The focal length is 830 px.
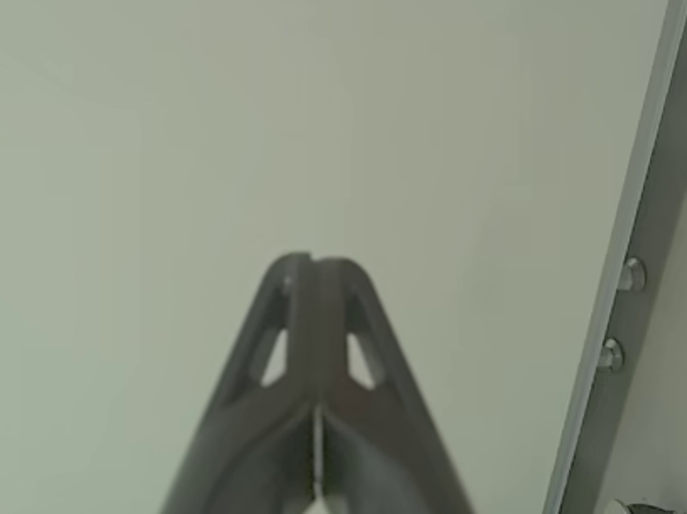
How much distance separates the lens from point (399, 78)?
2.125ft

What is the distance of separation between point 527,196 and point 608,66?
4.76 inches

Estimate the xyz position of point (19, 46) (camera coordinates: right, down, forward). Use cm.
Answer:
(-23.6, -15.4, 59.1)

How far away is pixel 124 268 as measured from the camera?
68.3cm

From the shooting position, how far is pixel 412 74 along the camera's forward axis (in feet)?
2.128

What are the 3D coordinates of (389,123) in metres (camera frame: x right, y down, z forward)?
(0.036, -0.106, 0.662)

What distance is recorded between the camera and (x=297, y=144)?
25.81 inches

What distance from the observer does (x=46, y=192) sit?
64.4 centimetres

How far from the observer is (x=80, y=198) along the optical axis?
650mm

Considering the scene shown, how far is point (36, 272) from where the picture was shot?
2.201 ft

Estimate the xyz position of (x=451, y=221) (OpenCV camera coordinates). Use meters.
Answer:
(0.092, -0.030, 0.711)

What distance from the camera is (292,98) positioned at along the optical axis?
64.0cm

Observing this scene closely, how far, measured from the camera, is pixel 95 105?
0.620 metres
